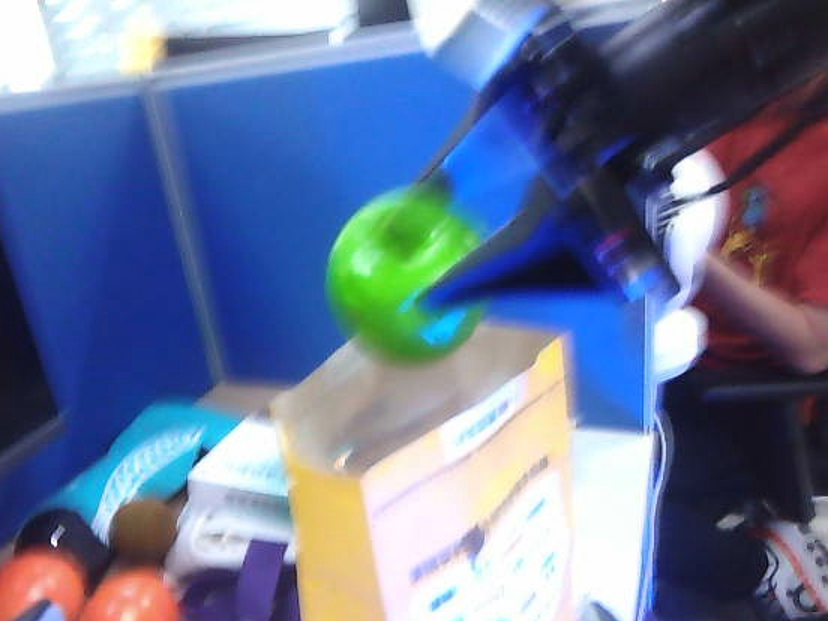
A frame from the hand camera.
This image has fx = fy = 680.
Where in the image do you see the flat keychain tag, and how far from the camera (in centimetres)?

I can't see the flat keychain tag here.

